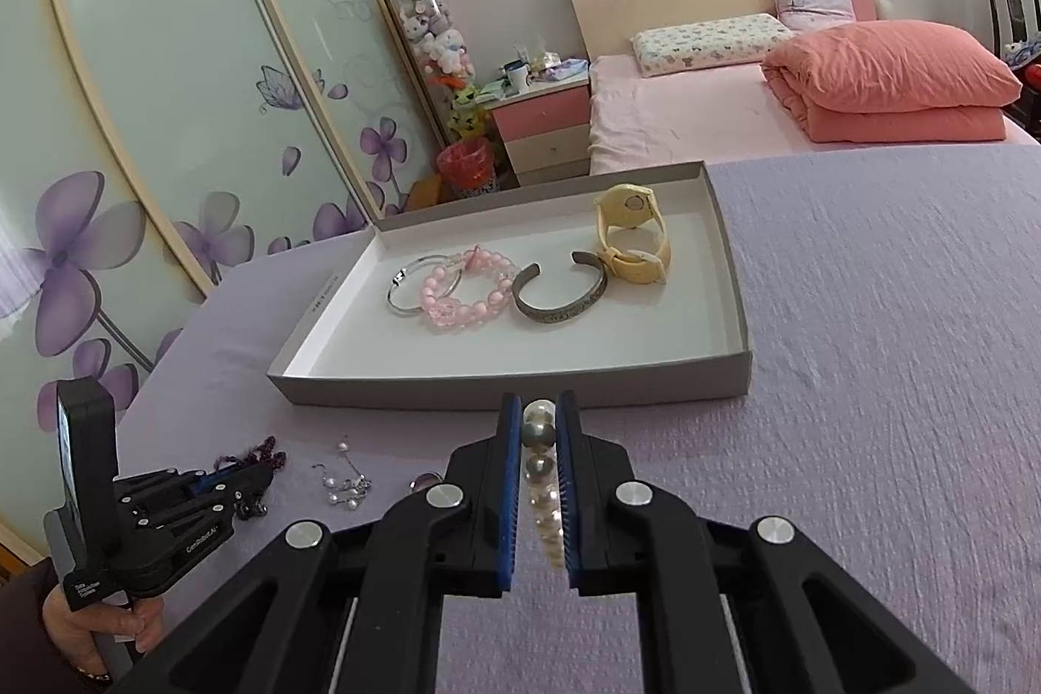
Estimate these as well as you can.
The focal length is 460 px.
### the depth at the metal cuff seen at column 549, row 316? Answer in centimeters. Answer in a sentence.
The metal cuff seen at column 549, row 316 appears at a camera distance of 30.0cm.

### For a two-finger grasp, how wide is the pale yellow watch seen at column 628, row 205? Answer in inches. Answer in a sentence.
The physical width of the pale yellow watch seen at column 628, row 205 comes out to 2.1in.

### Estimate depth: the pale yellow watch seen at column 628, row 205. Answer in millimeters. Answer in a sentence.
The range from the camera to the pale yellow watch seen at column 628, row 205 is 336mm.

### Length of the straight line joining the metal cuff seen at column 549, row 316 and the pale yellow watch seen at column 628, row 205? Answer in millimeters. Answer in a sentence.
Between the metal cuff seen at column 549, row 316 and the pale yellow watch seen at column 628, row 205, the distance is 107mm.

